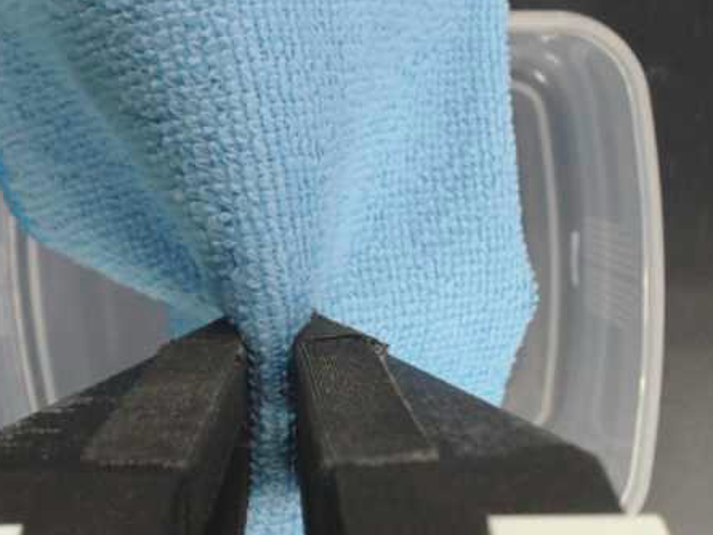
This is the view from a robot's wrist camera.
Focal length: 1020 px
depth diff the spot at x=0, y=333 - the spot at x=526, y=32 = 5.4 cm.
depth diff the spot at x=564, y=253 - the spot at x=628, y=367 = 4.6 cm.
the spot at x=611, y=423 distance from lens = 32.1 cm.
the spot at x=601, y=402 z-depth = 33.4 cm.
the spot at x=712, y=505 distance from viewpoint = 36.3 cm.
